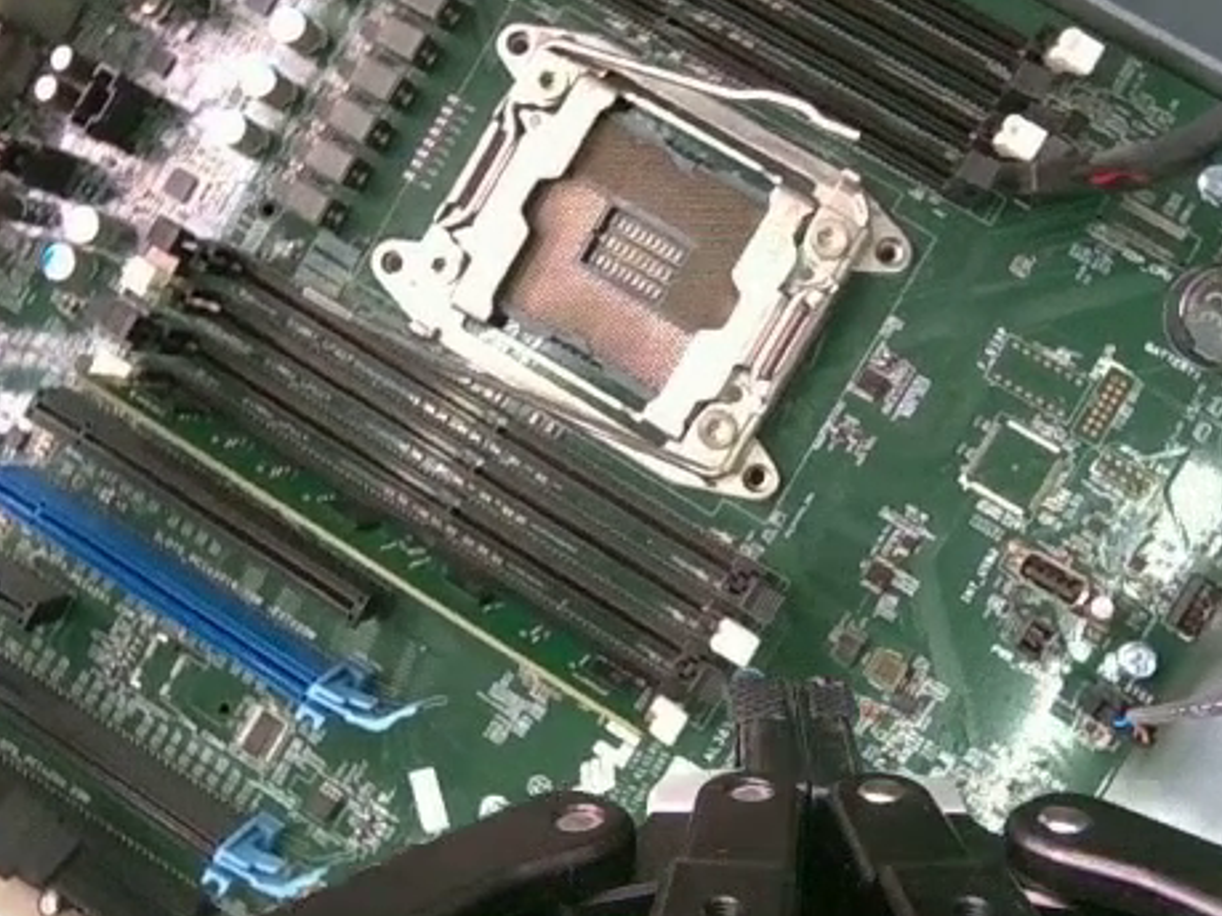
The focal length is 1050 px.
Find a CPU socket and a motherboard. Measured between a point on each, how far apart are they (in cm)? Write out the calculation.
CPU socket: pixel (634, 256), depth ~ 22.8 cm
Motherboard: pixel (475, 328), depth ~ 23.1 cm
Offset in the image plane ~ 3.9 cm
Depth offset = 23.1 - 22.8 = 0.3 cm
Distance = sqrt(offset in the image plane**2 + depth offset**2) = sqrt(3.9**2 + 0.3**2) = 3.9 cm
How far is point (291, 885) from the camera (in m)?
0.22
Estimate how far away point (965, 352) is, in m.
0.22
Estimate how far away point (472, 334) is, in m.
0.23
